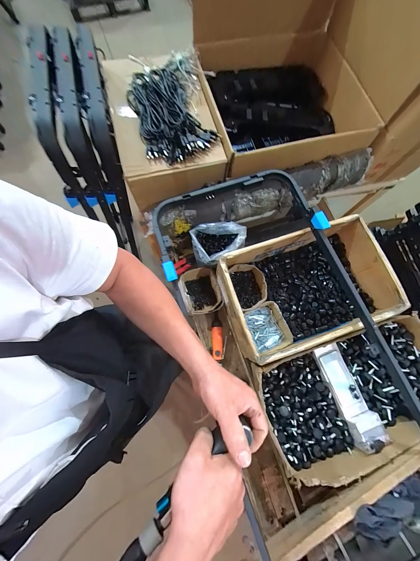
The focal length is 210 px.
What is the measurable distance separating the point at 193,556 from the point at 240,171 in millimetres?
834

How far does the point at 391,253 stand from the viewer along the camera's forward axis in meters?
1.444

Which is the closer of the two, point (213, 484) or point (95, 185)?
point (213, 484)

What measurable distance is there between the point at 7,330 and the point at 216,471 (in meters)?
0.285

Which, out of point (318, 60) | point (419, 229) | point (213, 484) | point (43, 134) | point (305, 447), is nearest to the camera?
point (213, 484)

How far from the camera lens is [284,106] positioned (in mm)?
872

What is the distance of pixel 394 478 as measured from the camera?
0.523 m

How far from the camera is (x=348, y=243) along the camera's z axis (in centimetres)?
79.1

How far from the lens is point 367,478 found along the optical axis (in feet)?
1.810

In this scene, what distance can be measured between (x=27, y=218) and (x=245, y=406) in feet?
1.211

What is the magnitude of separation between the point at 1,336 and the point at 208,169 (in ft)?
2.175

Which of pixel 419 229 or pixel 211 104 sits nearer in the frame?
pixel 211 104

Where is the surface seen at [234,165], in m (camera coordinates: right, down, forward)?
(0.078, -0.372, 0.676)

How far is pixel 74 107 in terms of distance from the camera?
56.8 cm

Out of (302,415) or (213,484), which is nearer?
(213,484)

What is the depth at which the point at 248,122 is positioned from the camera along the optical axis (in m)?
0.832

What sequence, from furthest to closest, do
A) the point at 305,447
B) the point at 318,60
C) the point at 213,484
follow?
the point at 318,60
the point at 305,447
the point at 213,484

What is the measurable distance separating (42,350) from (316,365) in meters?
0.726

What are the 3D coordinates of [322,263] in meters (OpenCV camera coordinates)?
(0.437, -0.066, 0.812)

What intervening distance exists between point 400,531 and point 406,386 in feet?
1.173

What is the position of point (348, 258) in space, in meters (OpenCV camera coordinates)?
(0.517, -0.080, 0.782)

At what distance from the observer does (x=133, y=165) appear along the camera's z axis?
0.687m

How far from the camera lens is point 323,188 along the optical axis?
767mm
